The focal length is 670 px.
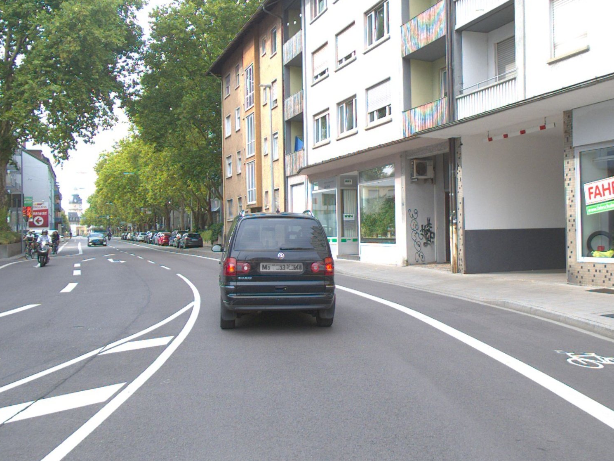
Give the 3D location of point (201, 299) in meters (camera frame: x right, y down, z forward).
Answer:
(-2.37, 1.46, 15.13)

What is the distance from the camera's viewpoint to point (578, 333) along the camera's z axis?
31.8 ft

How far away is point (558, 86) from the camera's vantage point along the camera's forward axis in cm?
1508

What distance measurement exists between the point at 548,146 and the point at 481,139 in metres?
2.38

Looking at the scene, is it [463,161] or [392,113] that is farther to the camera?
[392,113]

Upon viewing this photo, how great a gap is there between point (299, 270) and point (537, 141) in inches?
512

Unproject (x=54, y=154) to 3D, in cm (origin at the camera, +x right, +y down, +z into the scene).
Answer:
(-2509, -718, 6745)

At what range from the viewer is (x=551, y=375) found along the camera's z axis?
693 cm

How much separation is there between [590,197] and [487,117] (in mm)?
3037

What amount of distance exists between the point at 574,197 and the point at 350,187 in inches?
570

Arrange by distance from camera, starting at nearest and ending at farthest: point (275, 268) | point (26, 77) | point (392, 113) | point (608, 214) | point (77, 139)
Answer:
1. point (275, 268)
2. point (608, 214)
3. point (392, 113)
4. point (26, 77)
5. point (77, 139)

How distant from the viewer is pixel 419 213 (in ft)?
73.7

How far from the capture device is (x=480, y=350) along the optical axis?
27.8ft

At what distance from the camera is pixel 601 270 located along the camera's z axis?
14.0m

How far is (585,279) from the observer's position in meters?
14.4

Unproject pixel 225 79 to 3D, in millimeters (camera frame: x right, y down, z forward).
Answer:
(-5907, -10485, 48763)

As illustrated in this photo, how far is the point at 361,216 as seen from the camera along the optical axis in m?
26.0

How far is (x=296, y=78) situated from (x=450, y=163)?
17.7 metres

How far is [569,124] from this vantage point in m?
14.7

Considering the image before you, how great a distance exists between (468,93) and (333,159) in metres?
10.3

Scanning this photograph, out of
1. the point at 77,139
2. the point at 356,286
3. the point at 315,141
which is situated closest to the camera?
the point at 356,286

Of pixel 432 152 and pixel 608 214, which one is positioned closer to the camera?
pixel 608 214

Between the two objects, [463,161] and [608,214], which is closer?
[608,214]
